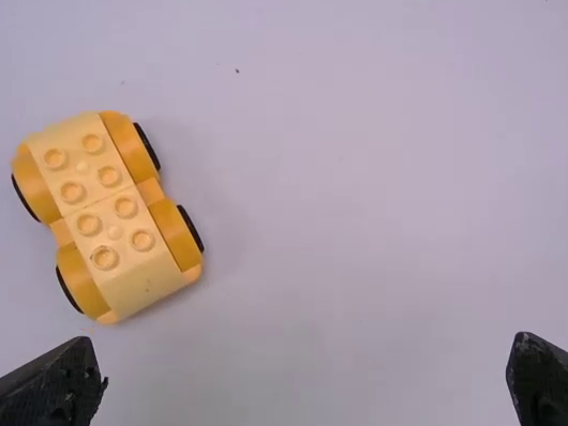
If I'm looking through this camera, how far away is point (135, 380)? [centimeters] Return JSON. Answer: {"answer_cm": 20.1}
how far away is point (197, 156) from point (135, 380)
[centimeters] Return JSON. Answer: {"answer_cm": 11.6}
Give the range difference of point (416, 52) relative to point (129, 367). [centimeters] Return JSON. Answer: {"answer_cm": 7.1}
Measure the straight-line distance from point (492, 355) to point (205, 113). [centimeters] Return JSON. Answer: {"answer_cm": 21.3}
Please report the distance between the lens and point (492, 355). [centimeters] Return JSON. Answer: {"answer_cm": 23.5}
